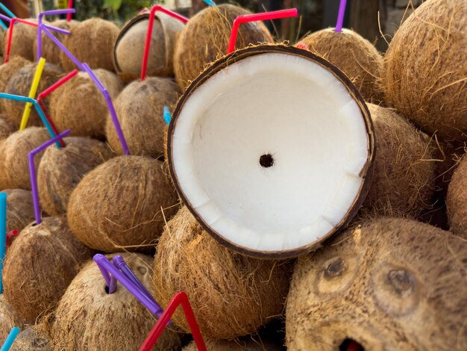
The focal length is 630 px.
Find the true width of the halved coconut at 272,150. 129 mm.
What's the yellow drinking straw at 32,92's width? 6 mm.
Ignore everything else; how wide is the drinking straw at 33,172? 5 mm.
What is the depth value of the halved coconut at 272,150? 410 mm.
